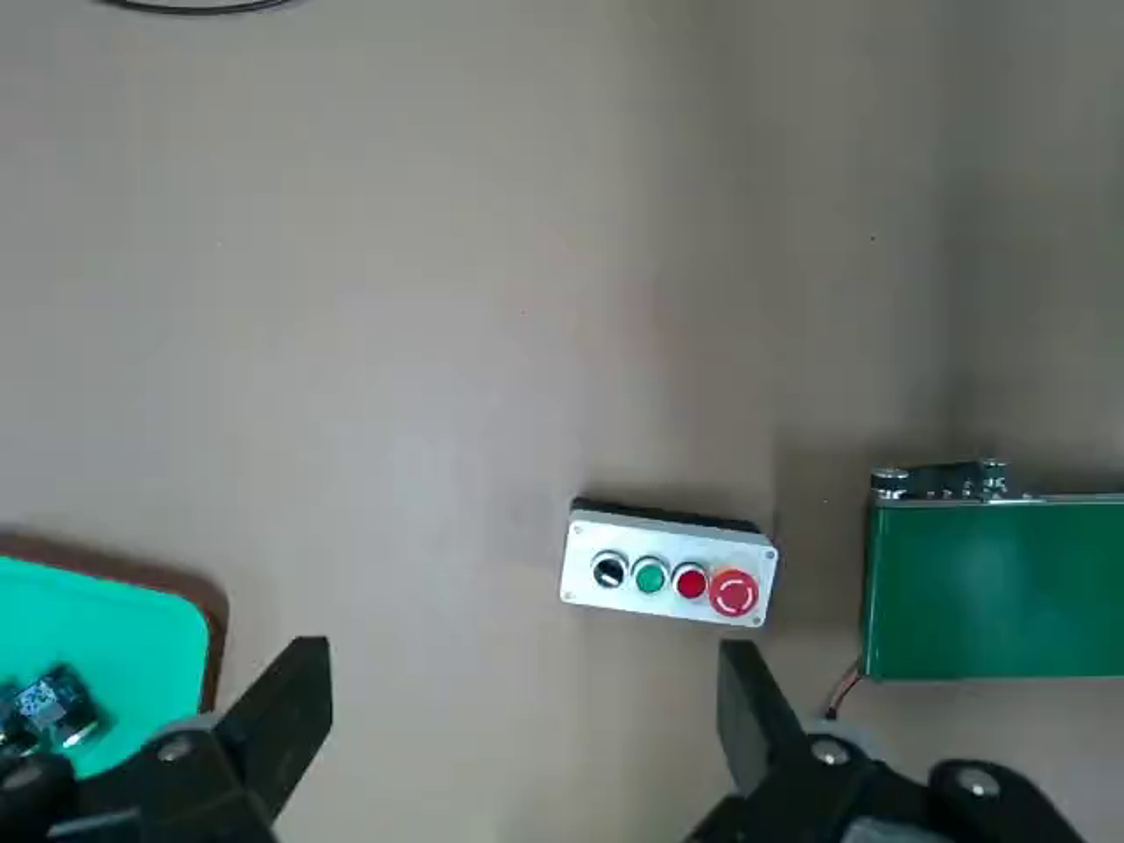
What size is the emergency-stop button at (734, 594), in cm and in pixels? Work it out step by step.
True span ≈ 3.8 cm
Opposite edges: (734, 569), (734, 617)
Span in pixels = 617 - 569 = 48 px
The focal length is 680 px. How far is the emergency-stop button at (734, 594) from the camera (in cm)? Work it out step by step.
Depth = focal length * true span / span in pixels = 680 * 3.8 / 48 = 53.8 cm
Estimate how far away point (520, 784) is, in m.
0.67
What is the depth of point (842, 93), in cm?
54.9
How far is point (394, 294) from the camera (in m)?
0.58
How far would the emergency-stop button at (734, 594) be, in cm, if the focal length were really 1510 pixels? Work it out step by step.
Depth = focal length * true span / span in pixels = 1510 * 3.8 / 48 = 119.5 cm
